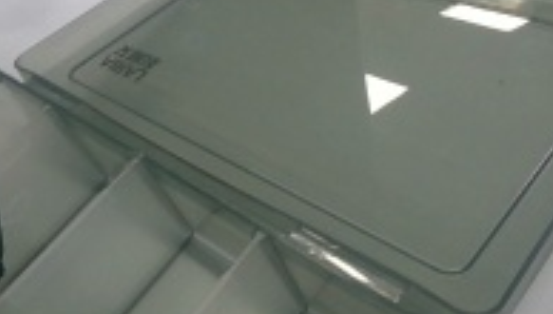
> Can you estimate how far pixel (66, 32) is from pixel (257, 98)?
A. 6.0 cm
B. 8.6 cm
B
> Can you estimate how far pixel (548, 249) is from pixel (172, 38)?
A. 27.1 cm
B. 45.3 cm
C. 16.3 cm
C
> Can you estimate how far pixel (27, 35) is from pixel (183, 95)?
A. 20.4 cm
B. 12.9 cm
B
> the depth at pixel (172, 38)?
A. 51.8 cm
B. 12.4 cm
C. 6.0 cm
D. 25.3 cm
D
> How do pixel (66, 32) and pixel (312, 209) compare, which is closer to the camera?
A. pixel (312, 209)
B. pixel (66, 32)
A
